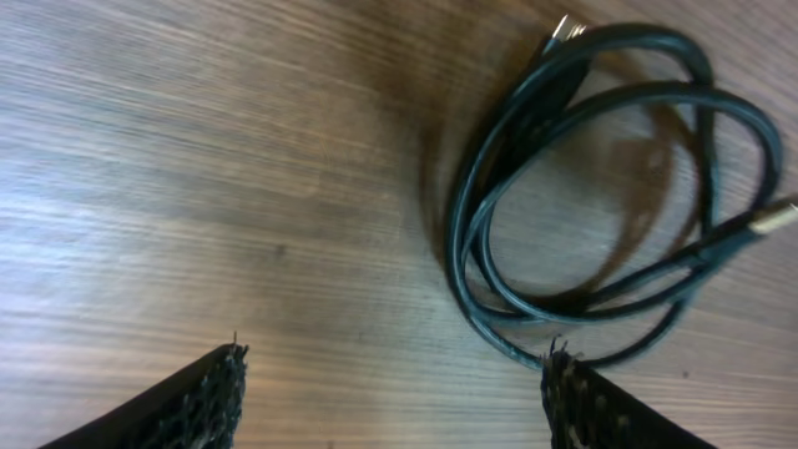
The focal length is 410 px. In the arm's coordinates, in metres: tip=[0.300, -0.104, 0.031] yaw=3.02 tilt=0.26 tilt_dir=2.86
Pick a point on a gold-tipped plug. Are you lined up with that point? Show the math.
Gold-tipped plug: at (777, 216)
Where the gripper would land: (361, 261)
Offset right in the picture ≈ 0.125 m
Offset up in the picture ≈ 0.019 m
Picture right, in the arm's axes = (cos(yaw), sin(yaw)) = (cos(3.02), sin(3.02)) = (-0.993, 0.121)
Picture up, in the arm's axes = (-sin(yaw), cos(yaw)) = (-0.121, -0.993)
Move = offset right × picture right + offset up × picture up = 0.125 × (-0.993, 0.121) + 0.019 × (-0.121, -0.993) = (-0.126, -0.004) m
New position = tip + move = (0.300, -0.104) + (-0.126, -0.004) = (0.174, -0.108) m
Length of the move = √((-0.126)² + (-0.004)²) = 0.126 m
Lined up (within 0.02 m)? 0.126 ≥ 0.02, so no
